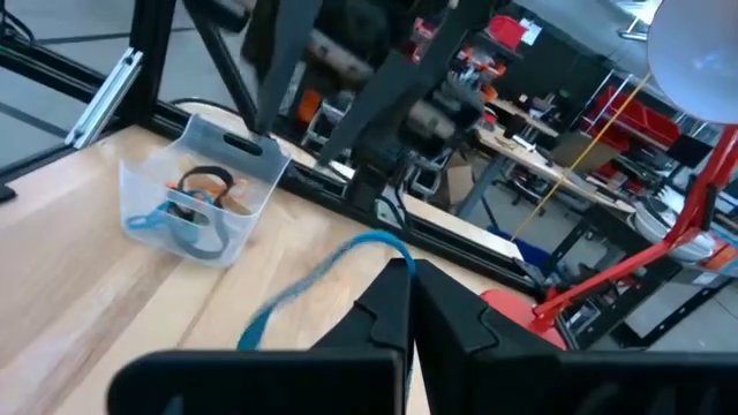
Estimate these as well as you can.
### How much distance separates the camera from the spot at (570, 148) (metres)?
Estimated at 2.308 metres.

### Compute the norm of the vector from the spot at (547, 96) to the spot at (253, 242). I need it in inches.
Around 185.3 inches.

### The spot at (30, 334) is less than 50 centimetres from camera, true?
yep

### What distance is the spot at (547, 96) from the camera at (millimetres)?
About 4373 millimetres from the camera.

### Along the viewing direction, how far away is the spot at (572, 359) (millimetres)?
35 millimetres, roughly.

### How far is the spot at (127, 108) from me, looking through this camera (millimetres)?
About 525 millimetres from the camera.

